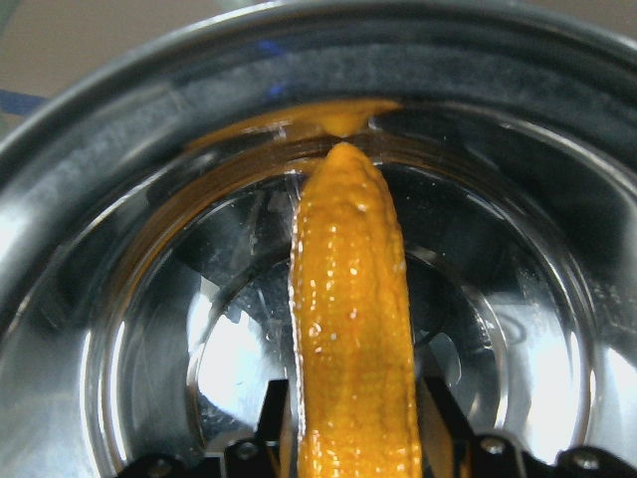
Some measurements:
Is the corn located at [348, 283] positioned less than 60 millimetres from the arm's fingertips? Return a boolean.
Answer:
True
